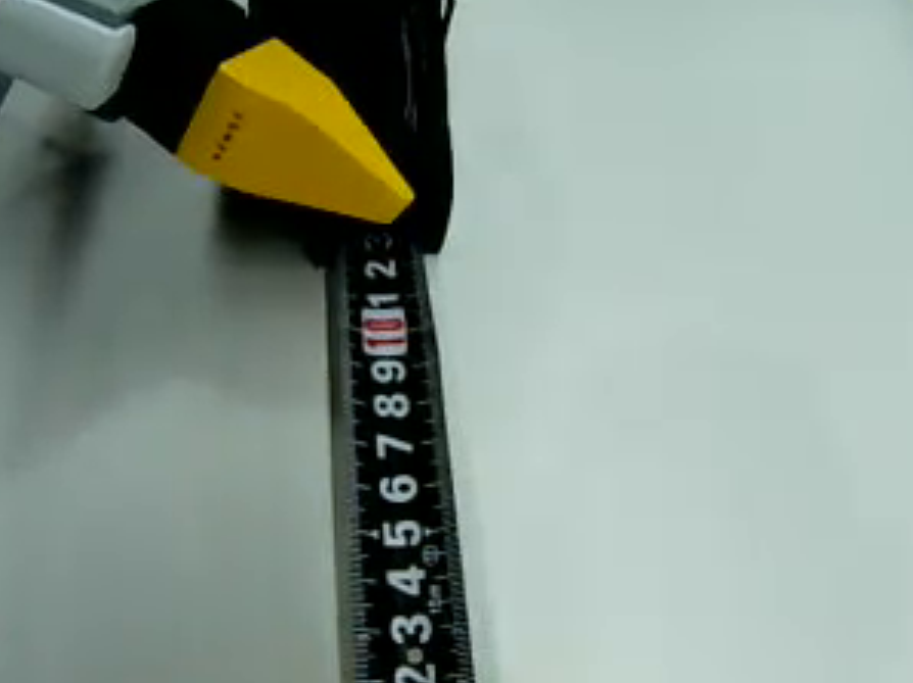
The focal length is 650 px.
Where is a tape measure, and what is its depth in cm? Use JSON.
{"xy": [412, 678], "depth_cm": 10.9}
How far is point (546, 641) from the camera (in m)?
0.13
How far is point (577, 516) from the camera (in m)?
0.14
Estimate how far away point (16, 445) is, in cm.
15.7
